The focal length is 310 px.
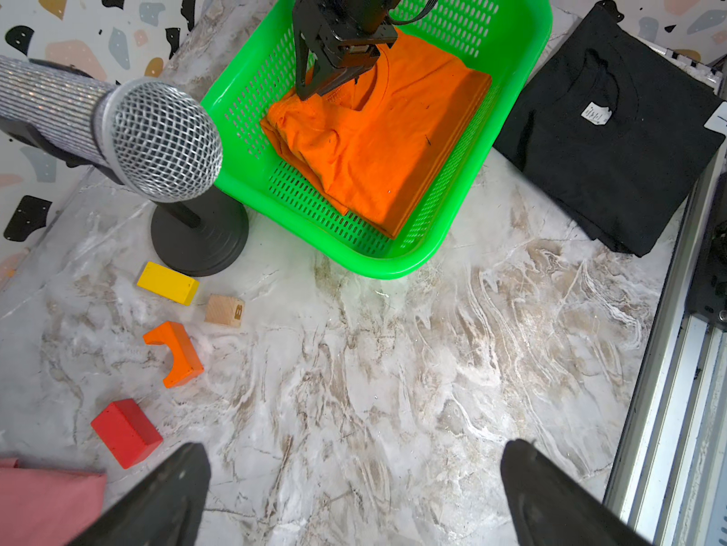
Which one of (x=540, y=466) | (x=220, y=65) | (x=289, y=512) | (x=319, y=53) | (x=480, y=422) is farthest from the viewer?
(x=220, y=65)

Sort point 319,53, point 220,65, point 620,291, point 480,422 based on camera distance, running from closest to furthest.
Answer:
point 319,53
point 480,422
point 620,291
point 220,65

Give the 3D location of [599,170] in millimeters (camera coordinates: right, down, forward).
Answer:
(302, -122, 399)

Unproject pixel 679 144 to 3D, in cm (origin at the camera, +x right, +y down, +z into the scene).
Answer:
(42.3, -16.1, 42.0)

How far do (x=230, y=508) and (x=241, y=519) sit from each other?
16 millimetres

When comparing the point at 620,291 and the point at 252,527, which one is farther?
the point at 620,291

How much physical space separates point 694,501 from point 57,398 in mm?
703

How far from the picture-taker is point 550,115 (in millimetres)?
421

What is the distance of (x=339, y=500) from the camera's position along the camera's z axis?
314 millimetres

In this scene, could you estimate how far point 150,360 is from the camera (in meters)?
0.34

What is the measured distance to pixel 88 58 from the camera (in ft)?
1.17

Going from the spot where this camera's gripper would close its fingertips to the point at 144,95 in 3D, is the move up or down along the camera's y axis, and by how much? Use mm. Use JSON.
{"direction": "up", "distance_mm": 126}

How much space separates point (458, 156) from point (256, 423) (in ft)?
1.17

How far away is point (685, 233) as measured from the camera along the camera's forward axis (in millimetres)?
403

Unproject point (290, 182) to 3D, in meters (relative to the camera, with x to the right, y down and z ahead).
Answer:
(-0.094, -0.107, 0.391)

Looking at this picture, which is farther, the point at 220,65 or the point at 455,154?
the point at 220,65

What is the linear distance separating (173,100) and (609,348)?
0.47m

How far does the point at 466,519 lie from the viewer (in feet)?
1.04

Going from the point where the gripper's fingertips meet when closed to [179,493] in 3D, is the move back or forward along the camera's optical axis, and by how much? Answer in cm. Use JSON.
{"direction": "back", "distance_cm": 1.9}

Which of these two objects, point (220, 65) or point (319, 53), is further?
point (220, 65)

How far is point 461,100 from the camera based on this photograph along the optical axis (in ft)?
1.31

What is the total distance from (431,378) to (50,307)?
442mm

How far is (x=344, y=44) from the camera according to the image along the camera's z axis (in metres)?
0.27

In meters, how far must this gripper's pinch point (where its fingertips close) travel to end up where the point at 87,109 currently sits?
0.18

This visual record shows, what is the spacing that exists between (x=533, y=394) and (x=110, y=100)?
1.385ft

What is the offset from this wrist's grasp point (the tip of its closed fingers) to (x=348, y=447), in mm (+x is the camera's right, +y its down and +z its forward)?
(-15, 124, 232)

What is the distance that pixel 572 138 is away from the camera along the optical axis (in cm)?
41.3
